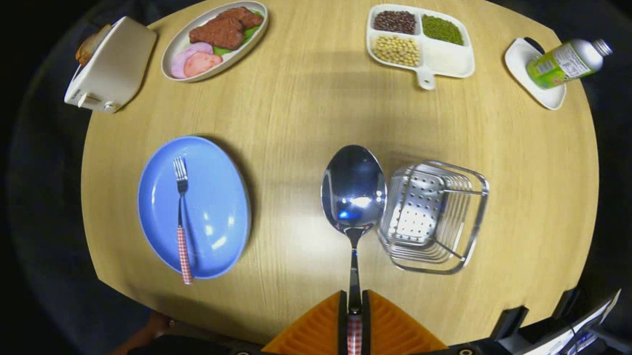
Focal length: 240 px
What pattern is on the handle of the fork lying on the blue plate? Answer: Red-and-white checks
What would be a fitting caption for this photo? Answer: A gripper holds a spoon above a wooden table set with food, a blue plate and a wire basket.
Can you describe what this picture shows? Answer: Seen from above, a gripper with orange fingers holds a metal spoon over a light wooden table with a fork on a blue plate, a metal basket, a divided dish of beans, a plate of food, a toaster and a green bottle on a small white tray.
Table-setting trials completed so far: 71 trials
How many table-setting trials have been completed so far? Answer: So far, 71 trials have been completed.
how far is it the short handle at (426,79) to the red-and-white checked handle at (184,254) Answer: around 40.8cm
